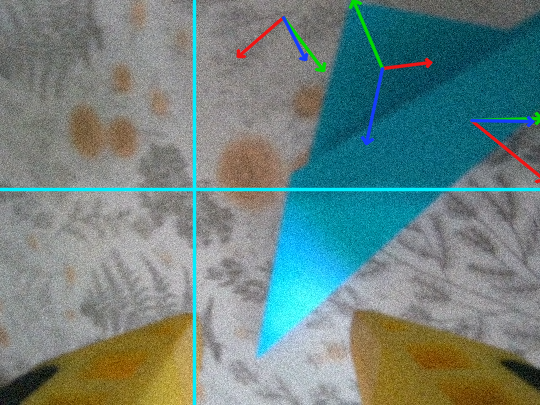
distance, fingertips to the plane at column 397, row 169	3 inches
